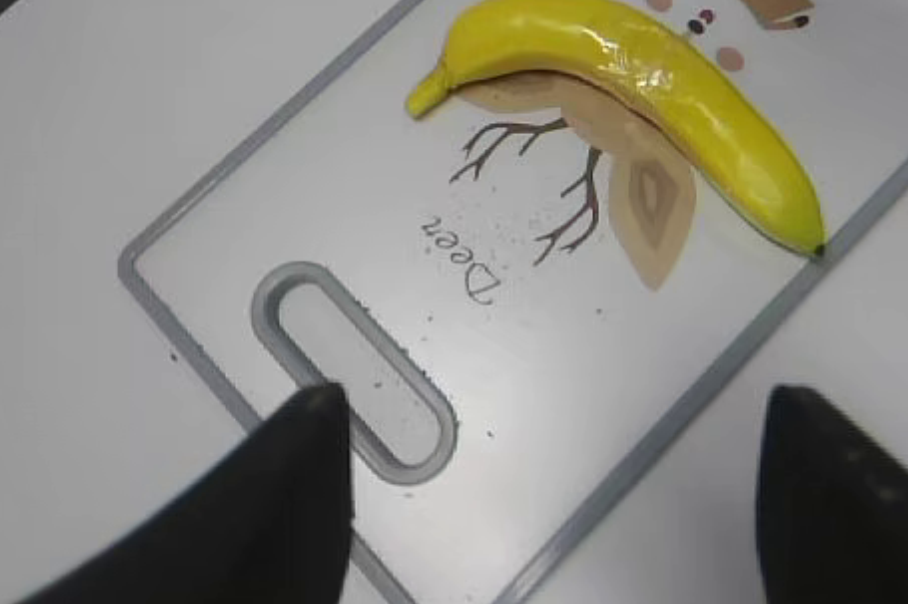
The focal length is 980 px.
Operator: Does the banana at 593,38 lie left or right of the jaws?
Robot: right
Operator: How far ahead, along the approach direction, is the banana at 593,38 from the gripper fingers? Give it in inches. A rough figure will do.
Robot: approx. 12 in
